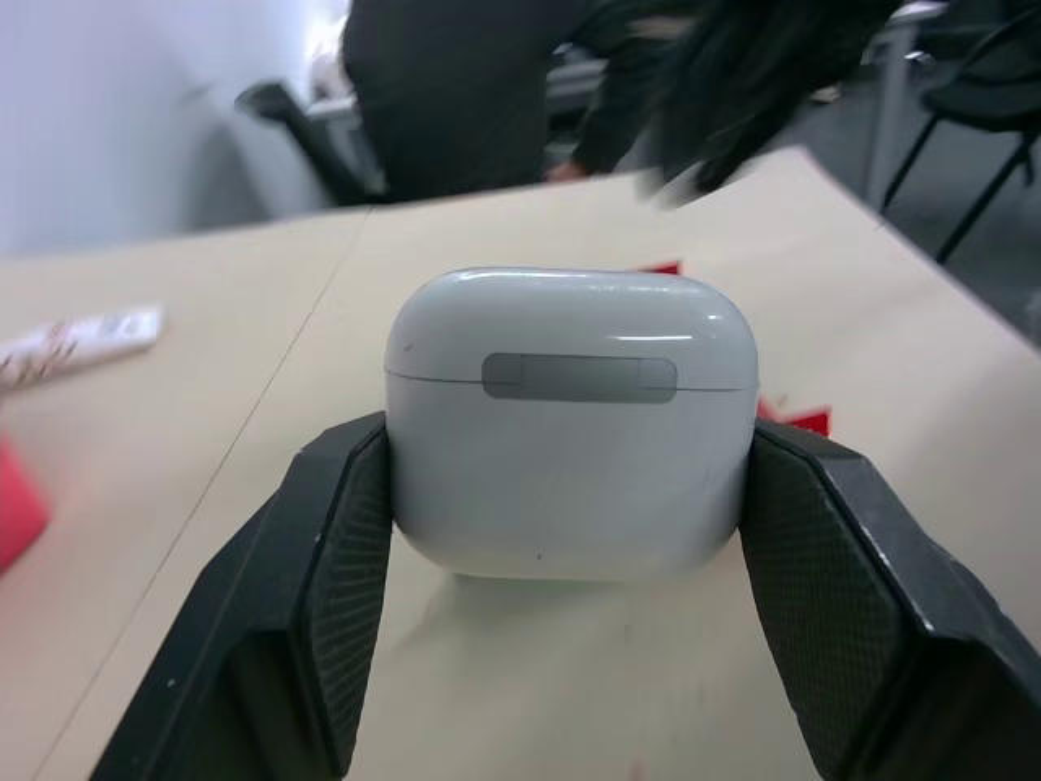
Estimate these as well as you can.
| the white case located at <573, 407> width estimate | 5.1 cm |
| the white case located at <573, 407> depth estimate | 8.5 cm |
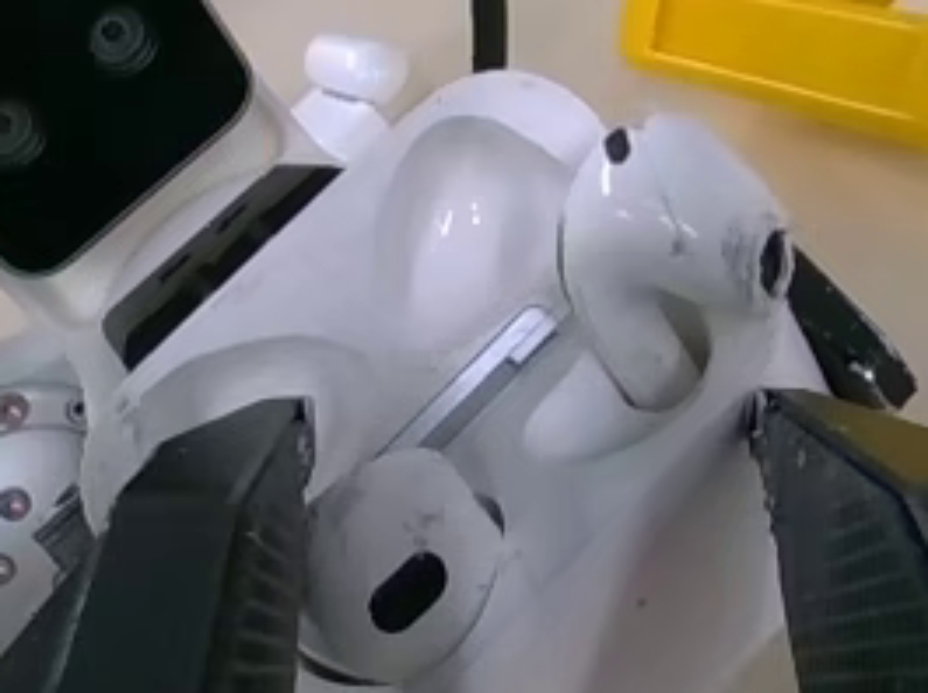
| the earbud located at <670, 229> width estimate | 1.8 cm |
| the earbud located at <670, 229> depth estimate | 10.6 cm |
